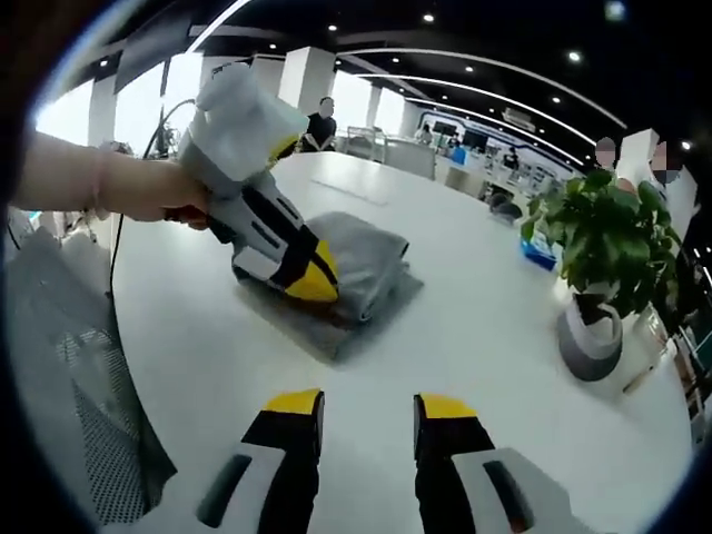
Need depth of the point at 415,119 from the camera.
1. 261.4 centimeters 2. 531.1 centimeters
2
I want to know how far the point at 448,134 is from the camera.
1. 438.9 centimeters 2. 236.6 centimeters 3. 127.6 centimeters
1
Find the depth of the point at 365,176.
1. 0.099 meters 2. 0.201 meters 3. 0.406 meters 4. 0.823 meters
4
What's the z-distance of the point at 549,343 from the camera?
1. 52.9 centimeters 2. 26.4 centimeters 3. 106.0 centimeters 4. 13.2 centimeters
2
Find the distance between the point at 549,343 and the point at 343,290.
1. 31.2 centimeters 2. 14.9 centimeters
1
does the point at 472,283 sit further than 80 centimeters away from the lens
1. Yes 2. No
2
